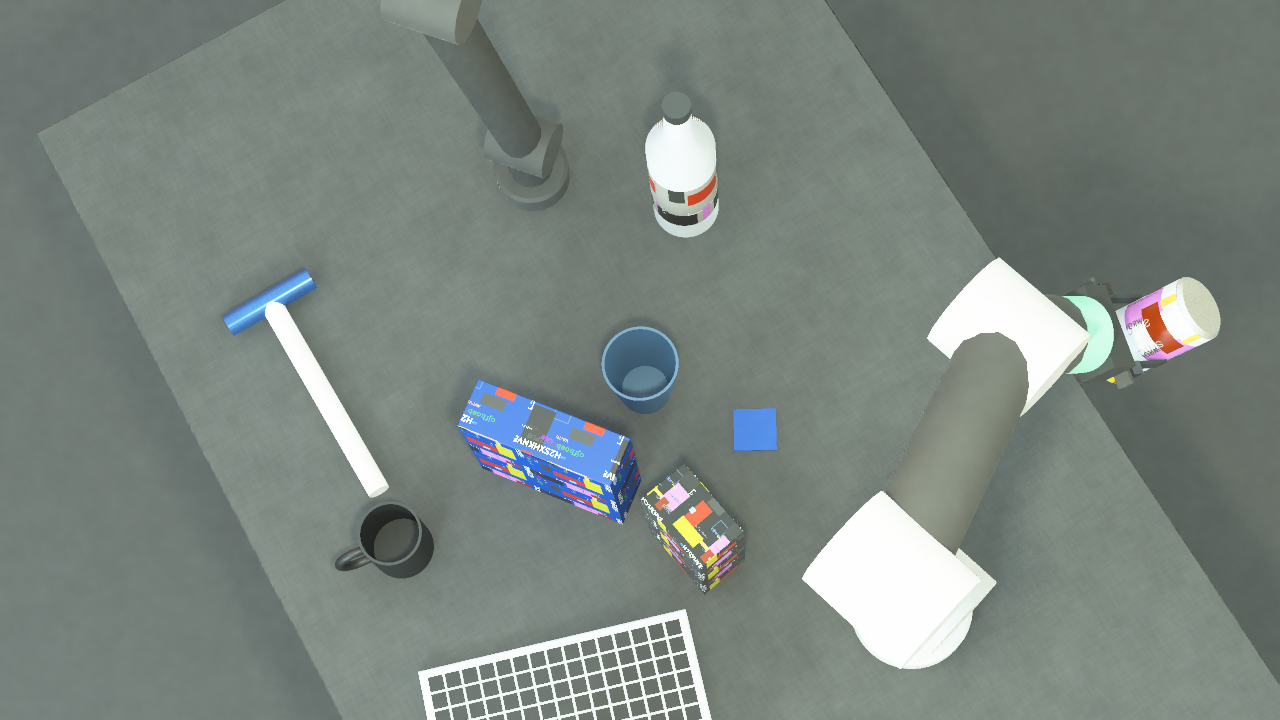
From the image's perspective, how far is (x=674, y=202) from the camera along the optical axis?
2.22m

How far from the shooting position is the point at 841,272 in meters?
2.31

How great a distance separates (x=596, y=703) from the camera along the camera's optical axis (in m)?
2.17

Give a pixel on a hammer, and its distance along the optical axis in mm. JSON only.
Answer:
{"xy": [309, 370], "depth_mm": 2286}

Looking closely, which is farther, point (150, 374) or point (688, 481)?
point (150, 374)

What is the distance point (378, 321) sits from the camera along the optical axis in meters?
2.32

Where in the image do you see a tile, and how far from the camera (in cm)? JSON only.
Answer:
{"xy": [755, 429], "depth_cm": 226.1}

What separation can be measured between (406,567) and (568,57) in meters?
0.65

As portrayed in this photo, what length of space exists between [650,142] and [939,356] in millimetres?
420

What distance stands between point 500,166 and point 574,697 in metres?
0.62

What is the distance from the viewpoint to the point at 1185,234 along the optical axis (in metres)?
3.04

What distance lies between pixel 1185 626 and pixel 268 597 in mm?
1386

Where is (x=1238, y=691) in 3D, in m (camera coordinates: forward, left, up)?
(2.156, -0.643, -0.356)

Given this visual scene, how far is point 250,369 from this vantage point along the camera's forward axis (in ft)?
7.60

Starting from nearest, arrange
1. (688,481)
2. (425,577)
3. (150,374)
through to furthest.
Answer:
(688,481)
(425,577)
(150,374)

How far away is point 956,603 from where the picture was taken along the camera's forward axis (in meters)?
1.59

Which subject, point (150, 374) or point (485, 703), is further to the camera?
point (150, 374)

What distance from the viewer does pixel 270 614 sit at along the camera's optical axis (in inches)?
116.39

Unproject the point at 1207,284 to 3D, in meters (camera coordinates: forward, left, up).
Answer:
(3.013, -0.852, 0.113)
